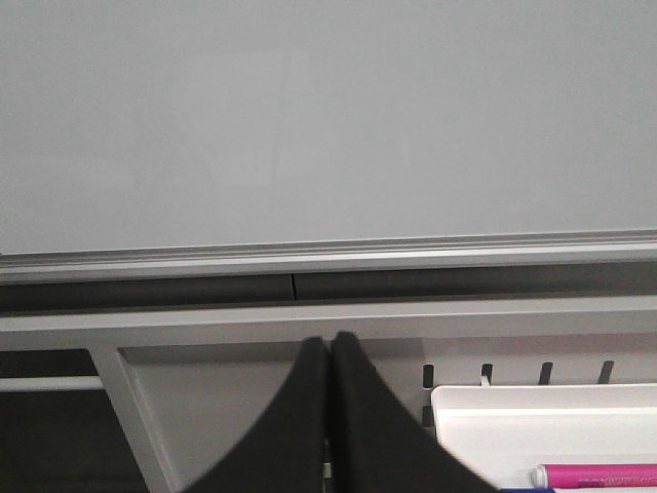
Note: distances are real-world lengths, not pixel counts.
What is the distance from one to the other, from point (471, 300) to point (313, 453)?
10.56 inches

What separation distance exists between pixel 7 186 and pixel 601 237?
0.337 meters

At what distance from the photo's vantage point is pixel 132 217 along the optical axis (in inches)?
11.53

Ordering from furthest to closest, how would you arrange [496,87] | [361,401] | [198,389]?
1. [198,389]
2. [496,87]
3. [361,401]

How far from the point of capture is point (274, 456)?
0.069 metres

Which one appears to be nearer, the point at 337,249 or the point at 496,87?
the point at 496,87

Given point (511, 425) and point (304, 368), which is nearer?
point (304, 368)

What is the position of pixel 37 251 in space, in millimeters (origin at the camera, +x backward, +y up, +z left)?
(-308, -9, 179)

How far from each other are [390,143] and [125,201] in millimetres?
153

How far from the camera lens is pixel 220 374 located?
0.365 metres

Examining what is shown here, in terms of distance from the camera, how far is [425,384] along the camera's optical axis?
1.206 ft

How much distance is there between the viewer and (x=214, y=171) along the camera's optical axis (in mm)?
275

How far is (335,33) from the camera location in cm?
23.7

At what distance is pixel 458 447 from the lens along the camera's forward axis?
336mm

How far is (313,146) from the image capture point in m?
0.265

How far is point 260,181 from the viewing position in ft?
0.909

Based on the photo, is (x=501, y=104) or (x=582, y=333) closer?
(x=501, y=104)

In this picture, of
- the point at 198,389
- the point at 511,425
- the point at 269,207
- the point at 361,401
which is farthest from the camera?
the point at 198,389

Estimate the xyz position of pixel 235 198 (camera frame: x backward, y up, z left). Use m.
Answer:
(-0.284, 0.021, 0.055)

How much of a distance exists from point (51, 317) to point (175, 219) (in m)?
0.128

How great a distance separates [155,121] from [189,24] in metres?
0.053

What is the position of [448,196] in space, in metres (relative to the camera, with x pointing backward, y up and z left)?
(-0.278, 0.022, -0.064)

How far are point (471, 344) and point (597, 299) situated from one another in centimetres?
8.3
